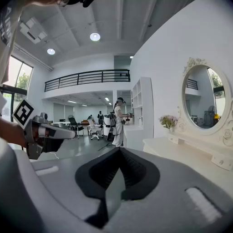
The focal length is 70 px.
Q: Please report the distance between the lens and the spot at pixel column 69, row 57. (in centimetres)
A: 294.3 centimetres, roughly.
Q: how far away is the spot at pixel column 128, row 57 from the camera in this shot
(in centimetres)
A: I'd estimate 342.5 centimetres.
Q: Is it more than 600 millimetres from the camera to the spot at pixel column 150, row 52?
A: Yes
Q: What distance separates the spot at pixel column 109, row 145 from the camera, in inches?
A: The depth is 87.8 inches.
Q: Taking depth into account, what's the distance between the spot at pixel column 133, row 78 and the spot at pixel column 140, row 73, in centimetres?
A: Looks like 96.6 centimetres.
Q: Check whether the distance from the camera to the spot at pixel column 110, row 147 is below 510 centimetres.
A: Yes
